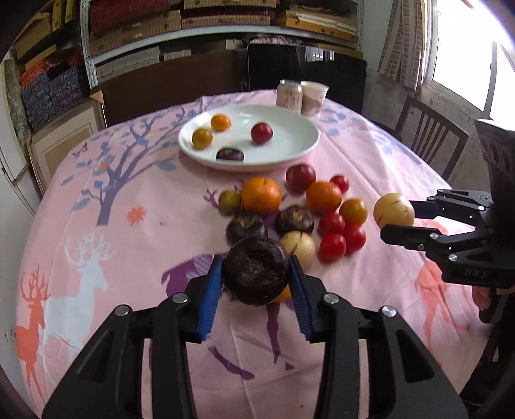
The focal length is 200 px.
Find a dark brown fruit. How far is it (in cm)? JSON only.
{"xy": [256, 272], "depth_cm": 10.8}
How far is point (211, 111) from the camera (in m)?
0.39
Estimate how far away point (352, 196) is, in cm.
26.6
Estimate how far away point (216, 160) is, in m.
0.26
